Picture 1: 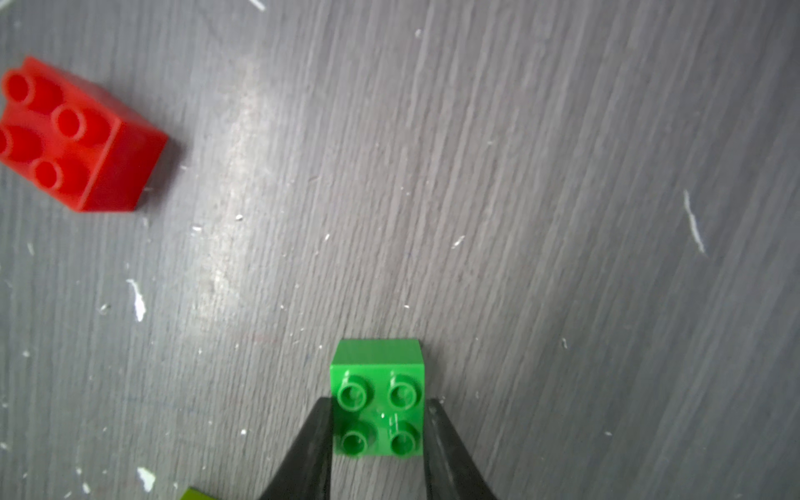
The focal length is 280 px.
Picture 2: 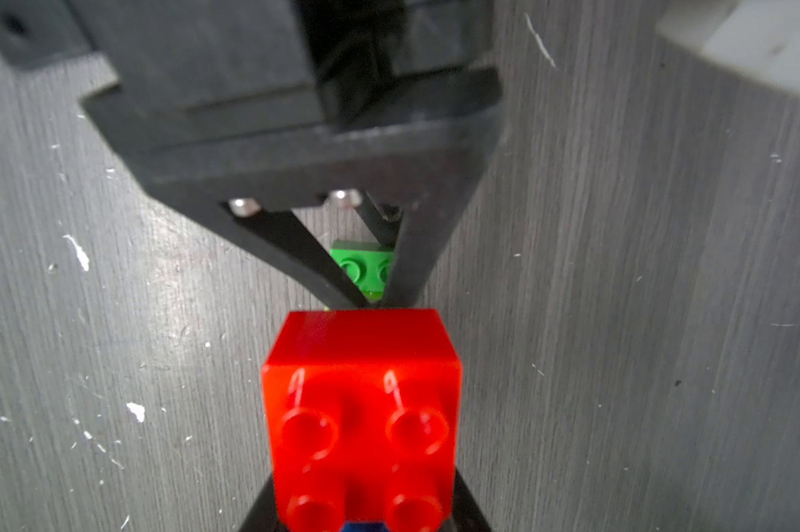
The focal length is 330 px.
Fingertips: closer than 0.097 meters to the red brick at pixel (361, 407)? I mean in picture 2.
yes
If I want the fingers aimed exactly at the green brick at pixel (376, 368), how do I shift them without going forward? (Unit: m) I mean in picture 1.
0.005 meters left and 0.017 meters up.
